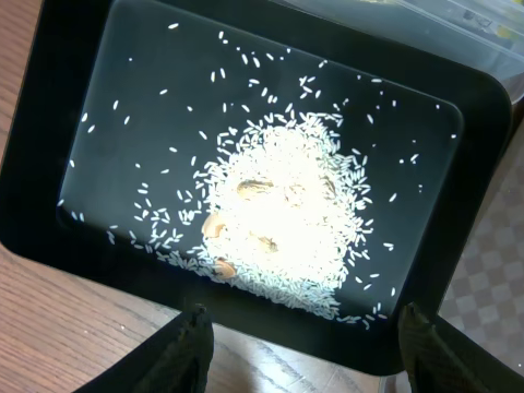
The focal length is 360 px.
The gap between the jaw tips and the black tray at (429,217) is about 0.168 meters.
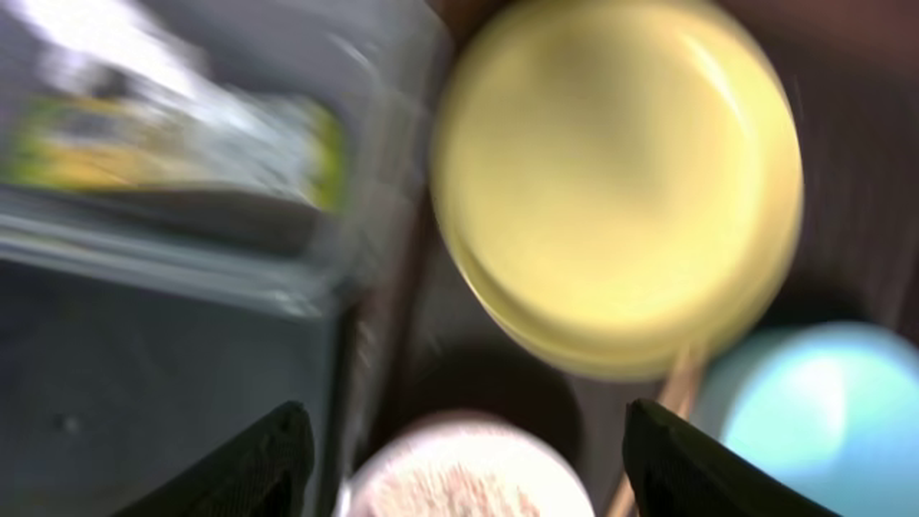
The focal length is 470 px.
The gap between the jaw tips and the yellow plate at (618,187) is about 0.184 meters.
